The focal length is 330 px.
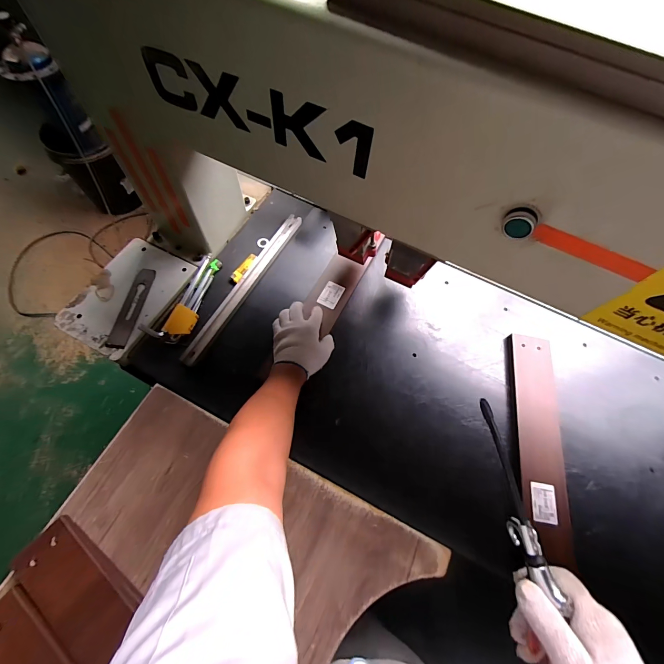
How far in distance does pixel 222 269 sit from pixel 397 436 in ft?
1.702

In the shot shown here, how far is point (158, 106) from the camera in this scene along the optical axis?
17.55 inches

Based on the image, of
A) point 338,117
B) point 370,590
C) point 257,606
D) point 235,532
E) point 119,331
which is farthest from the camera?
point 119,331

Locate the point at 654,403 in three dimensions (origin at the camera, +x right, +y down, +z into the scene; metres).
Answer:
(0.661, 0.147, 0.669)

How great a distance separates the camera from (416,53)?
0.254 metres

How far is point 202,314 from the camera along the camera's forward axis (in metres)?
0.690

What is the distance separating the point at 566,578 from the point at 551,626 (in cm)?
5.6

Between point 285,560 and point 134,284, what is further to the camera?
point 134,284

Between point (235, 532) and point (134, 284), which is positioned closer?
point (235, 532)

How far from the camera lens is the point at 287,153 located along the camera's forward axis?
38.7 centimetres

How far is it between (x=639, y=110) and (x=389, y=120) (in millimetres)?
185

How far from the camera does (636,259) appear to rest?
301 mm

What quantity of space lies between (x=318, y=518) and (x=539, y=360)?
0.525m

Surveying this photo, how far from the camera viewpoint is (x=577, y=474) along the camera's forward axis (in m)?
0.591

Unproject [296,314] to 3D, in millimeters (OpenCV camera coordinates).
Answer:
(-69, -33, 636)

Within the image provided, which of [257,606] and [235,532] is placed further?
[235,532]

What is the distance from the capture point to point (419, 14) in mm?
255

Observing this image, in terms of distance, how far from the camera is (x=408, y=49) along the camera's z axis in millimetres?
254

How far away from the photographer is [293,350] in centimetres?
58.0

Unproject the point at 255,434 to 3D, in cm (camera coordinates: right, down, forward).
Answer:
(-9.1, 12.3, 38.9)

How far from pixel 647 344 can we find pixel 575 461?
334 mm

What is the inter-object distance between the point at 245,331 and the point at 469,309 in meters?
0.498

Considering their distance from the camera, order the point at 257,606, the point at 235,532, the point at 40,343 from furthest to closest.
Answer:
the point at 40,343, the point at 235,532, the point at 257,606
